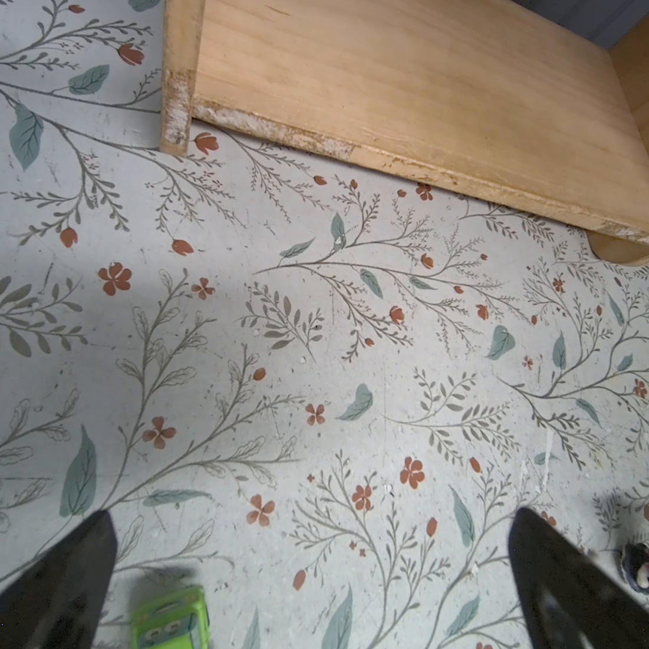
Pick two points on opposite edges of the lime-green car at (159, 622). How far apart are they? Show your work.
True span ≈ 3.1 cm
Edge pixels: (131, 622), (208, 622)
Apparent span = 208 − 131 = 77 px
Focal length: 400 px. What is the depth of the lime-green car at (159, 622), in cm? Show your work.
Distance = focal length × true span / apparent span = 400 × 3.1 / 77 = 16.1 cm
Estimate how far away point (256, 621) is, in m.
0.18
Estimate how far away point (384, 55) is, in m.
0.25
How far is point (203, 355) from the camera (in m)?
0.22
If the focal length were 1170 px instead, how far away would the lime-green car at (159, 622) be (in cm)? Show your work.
Distance = focal length × true span / apparent span = 1170 × 3.1 / 77 = 47.1 cm
